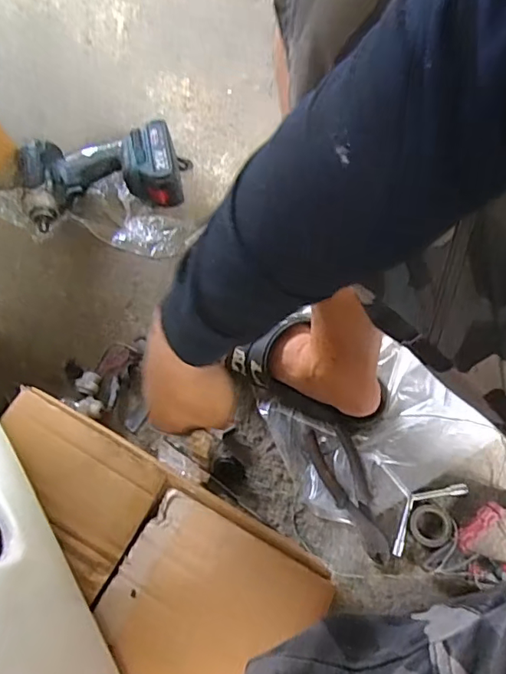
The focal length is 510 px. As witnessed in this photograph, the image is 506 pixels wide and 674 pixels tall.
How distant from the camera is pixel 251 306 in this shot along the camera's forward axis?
0.994 feet

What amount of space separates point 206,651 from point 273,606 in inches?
2.56

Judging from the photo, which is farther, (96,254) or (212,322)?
(96,254)

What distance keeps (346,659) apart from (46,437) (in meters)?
0.34

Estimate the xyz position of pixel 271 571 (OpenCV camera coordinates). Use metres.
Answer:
(0.016, 0.201, 0.439)

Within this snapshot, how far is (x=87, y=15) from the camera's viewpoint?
95.9cm

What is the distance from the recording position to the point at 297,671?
25.7 cm

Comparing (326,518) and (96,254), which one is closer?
(326,518)

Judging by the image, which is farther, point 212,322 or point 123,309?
point 123,309

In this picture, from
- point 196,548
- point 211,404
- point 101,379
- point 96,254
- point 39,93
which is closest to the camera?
point 211,404

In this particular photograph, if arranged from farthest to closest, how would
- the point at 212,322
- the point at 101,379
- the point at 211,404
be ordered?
the point at 101,379 → the point at 211,404 → the point at 212,322

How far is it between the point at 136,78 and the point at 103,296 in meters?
0.41

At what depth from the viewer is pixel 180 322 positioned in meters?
0.33

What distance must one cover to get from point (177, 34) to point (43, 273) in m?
0.50

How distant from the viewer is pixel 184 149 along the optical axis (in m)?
0.84

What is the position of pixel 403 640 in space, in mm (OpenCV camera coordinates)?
(84, 170, 287)

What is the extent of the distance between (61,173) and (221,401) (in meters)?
0.54

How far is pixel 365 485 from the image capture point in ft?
2.05

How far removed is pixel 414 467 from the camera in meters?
0.63

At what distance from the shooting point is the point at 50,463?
478 millimetres

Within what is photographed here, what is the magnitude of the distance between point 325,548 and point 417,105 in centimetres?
54.8

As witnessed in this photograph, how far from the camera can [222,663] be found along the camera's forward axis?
42.1 cm

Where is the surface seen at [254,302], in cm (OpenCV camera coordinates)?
(0.1, -2.0, 30.0)
